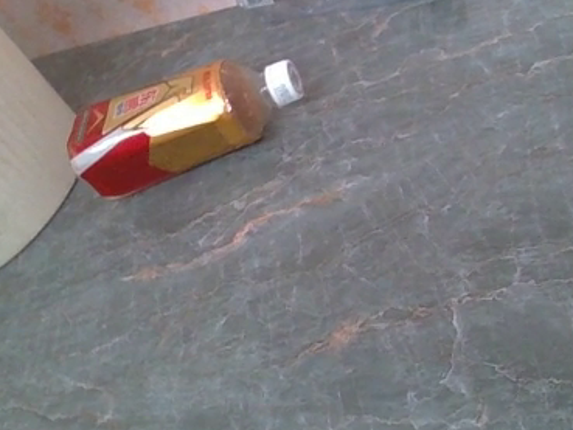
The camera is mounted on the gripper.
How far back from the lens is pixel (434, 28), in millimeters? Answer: 444
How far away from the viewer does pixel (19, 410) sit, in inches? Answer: 16.2
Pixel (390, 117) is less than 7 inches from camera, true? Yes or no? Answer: no
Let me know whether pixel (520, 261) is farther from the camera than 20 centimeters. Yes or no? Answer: yes
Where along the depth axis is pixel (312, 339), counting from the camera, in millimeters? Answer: 339
